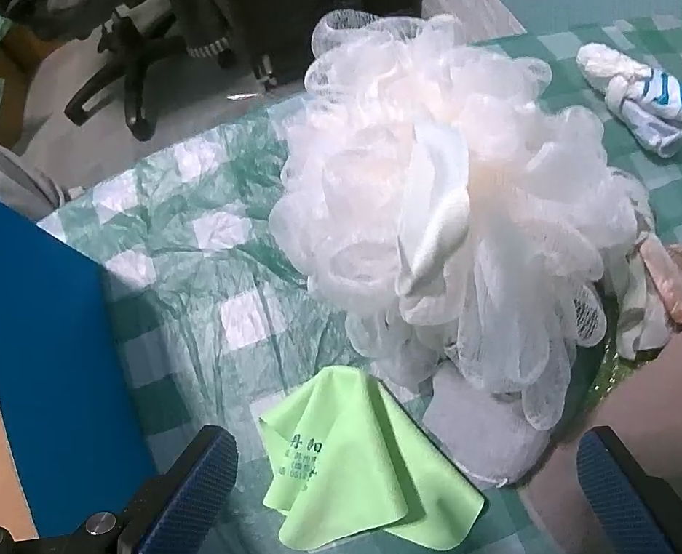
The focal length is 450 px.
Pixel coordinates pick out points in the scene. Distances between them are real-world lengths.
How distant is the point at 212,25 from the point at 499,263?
47.27 inches

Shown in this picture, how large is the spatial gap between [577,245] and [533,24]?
0.694 metres

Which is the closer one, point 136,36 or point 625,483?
point 625,483

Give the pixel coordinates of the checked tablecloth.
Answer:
(188, 279)

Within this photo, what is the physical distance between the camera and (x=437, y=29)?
16.7cm

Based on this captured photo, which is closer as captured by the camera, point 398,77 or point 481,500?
point 398,77

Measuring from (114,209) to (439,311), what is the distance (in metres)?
0.252

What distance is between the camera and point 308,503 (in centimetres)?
20.0

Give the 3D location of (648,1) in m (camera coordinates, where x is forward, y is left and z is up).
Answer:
(0.358, -0.344, 0.339)

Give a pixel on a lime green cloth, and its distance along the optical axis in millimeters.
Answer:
[364,468], 198 millimeters

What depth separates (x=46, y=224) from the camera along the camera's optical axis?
0.291 metres

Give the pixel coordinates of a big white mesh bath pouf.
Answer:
(450,193)

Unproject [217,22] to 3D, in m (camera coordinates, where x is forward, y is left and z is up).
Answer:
(1.028, 0.352, 0.679)

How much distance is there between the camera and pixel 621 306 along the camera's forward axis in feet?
0.612

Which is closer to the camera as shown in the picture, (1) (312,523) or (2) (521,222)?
(2) (521,222)

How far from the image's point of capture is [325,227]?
141mm

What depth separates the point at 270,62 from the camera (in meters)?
1.124

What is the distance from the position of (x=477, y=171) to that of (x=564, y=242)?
37 millimetres

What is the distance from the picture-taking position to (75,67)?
1.414m

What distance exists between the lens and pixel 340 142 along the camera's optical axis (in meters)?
0.152
